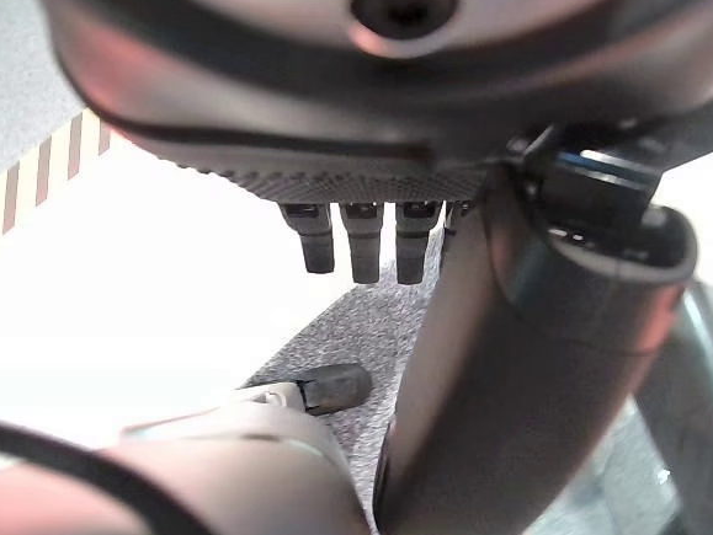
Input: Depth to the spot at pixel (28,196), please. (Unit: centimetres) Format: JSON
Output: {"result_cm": 69.6}
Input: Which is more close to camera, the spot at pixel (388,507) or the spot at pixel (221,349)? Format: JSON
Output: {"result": "spot at pixel (388,507)"}
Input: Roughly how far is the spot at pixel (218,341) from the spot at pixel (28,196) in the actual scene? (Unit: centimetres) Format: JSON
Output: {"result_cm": 42.0}
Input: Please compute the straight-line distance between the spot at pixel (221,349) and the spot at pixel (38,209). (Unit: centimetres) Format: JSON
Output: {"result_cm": 40.2}
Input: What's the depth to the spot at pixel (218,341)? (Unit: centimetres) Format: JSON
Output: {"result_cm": 62.8}
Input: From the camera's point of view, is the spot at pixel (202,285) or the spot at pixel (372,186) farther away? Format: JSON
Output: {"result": "spot at pixel (202,285)"}
